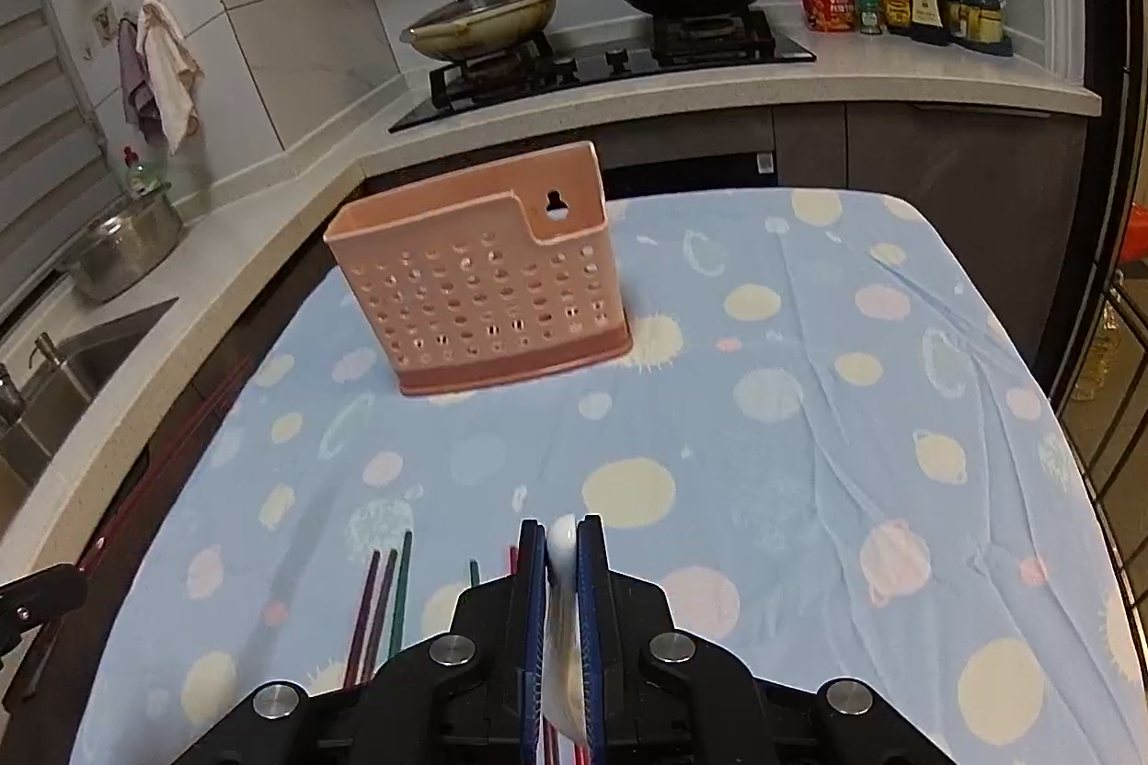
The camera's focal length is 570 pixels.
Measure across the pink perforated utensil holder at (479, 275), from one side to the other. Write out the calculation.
Real size ≈ 15.8 cm
Edges: (455, 172), (503, 382)
Apparent size = √((503 − 455)² + (382 − 172)²) = 215 px
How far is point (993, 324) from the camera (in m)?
0.347
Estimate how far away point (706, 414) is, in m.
0.357
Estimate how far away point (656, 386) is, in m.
0.384
